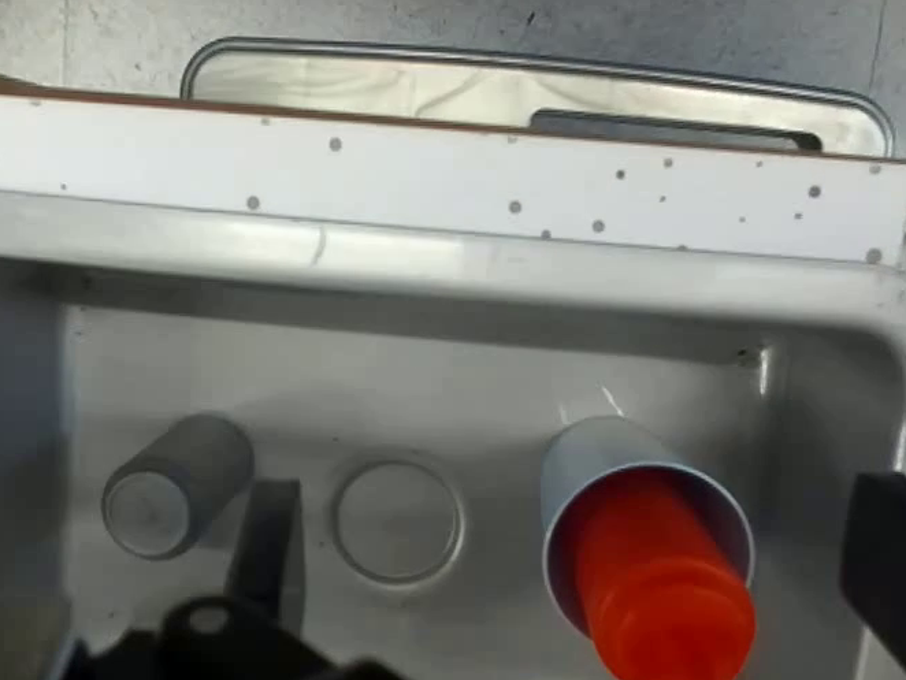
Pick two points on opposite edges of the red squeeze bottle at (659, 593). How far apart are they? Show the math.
True span ≈ 3.4 cm
Endpoints: (590, 637), (723, 555)
Span in the image = √((723 − 590)² + (637 − 555)²) = 156 px
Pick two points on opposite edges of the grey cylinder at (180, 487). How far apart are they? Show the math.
True span ≈ 2.6 cm
Endpoints: (143, 450), (213, 520)
Span in the image = √((213 − 143)² + (520 − 450)²) = 99 px
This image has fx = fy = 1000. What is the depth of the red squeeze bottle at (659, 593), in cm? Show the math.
Depth = focal length × true span / span in the image = 1000 × 3.4 / 156 = 21.8 cm
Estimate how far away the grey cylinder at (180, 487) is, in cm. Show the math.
Depth = focal length × true span / span in the image = 1000 × 2.6 / 99 = 26.3 cm
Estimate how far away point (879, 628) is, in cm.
15.2
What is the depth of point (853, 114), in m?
0.335
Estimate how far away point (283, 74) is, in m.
0.348
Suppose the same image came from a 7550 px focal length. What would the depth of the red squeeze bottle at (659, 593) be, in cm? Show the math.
Depth = focal length × true span / span in the image = 7550 × 3.4 / 156 = 164.6 cm
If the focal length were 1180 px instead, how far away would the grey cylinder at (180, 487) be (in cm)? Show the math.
Depth = focal length × true span / span in the image = 1180 × 2.6 / 99 = 31.0 cm
